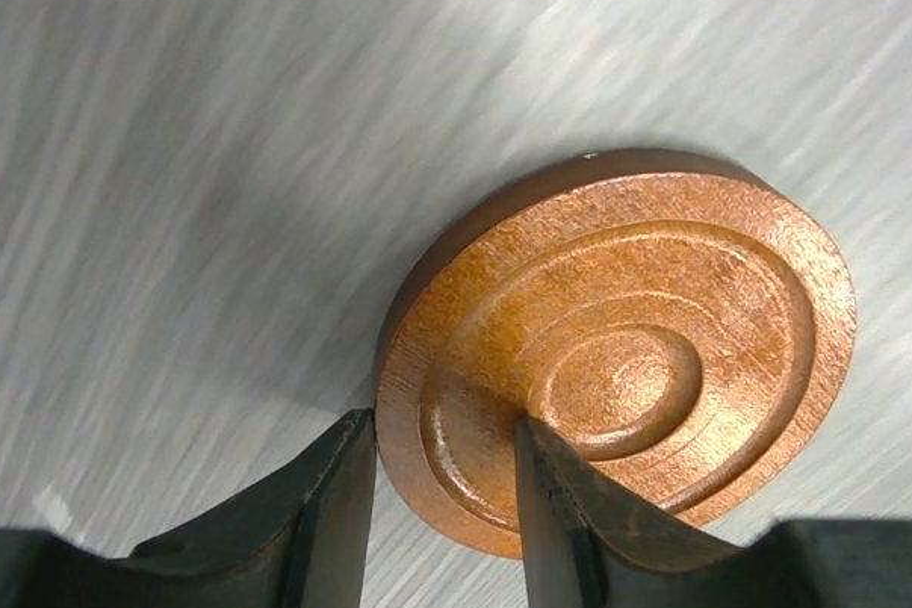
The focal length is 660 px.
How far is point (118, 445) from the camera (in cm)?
14.8
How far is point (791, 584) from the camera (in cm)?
3.4
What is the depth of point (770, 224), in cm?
12.7
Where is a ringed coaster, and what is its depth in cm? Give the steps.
Position in the image: (625, 306)
Edge pixels: (376, 388), (854, 301)
Span in pixels = √((854 − 376)² + (388 − 301)²) = 486 px
Real span ≈ 10.5 cm
Distance = focal length × real span ÷ span in pixels = 660 × 10.5 ÷ 486 = 14.3 cm
